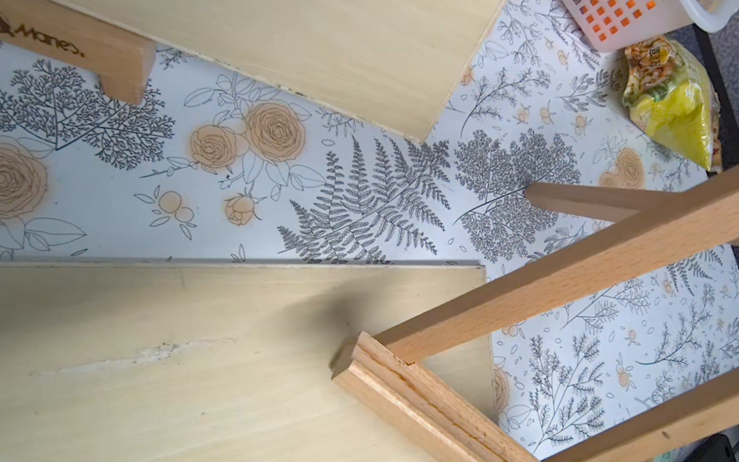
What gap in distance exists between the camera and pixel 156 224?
254 millimetres

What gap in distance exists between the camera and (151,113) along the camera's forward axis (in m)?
0.268

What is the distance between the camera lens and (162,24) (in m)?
0.218

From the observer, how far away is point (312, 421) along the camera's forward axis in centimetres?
25.3

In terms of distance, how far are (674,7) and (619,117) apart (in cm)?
10.8

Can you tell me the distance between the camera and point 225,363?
0.243m

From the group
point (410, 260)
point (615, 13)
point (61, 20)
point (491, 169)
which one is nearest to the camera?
point (61, 20)

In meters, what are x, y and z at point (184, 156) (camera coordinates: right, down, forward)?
(-0.112, -0.041, 0.269)

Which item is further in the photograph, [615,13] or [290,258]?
[615,13]

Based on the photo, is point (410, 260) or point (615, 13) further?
point (615, 13)

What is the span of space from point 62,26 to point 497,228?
29.6 centimetres

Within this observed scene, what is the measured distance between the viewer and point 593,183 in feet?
1.335

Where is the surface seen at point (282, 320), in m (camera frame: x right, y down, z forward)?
(-0.054, 0.054, 0.261)

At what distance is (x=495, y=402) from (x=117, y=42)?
12.15 inches

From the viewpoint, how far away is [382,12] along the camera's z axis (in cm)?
21.6

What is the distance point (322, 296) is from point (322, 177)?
0.261 ft

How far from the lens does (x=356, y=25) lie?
0.723 feet

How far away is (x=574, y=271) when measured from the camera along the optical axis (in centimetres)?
16.7

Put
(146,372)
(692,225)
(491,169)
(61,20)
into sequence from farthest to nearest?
(491,169) > (146,372) > (61,20) > (692,225)

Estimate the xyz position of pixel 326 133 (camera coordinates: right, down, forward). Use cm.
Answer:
(-3.0, -6.3, 30.9)

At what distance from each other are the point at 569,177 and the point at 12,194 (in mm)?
413

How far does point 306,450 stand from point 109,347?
4.83 inches

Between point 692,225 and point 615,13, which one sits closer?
point 692,225
